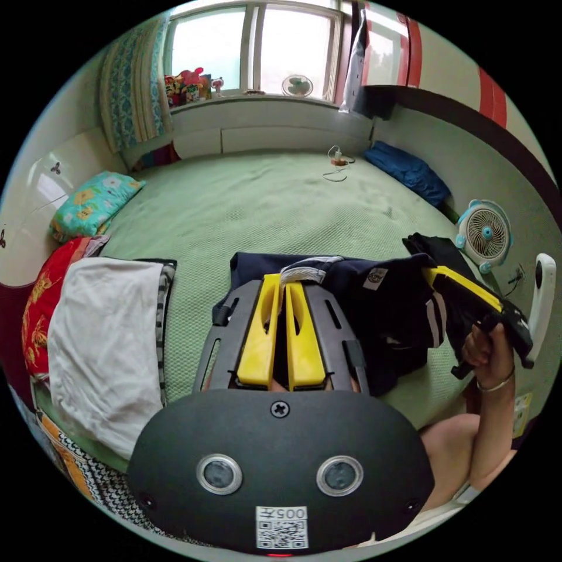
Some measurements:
what is distance of the point at (x=298, y=196) to the camera
Answer in centimetres.
=> 57.9 centimetres
what is distance of the point at (x=290, y=138) to the camera
Answer in centimetres.
=> 103.8 centimetres
what is distance of the point at (x=322, y=179) to the camera
Answer in centimetres.
=> 71.1 centimetres
what is distance of the point at (x=204, y=266) to the camera
Answer in centimetres.
=> 35.9 centimetres
what is distance of the point at (x=192, y=265) to the camera
Answer in centimetres.
=> 35.8 centimetres
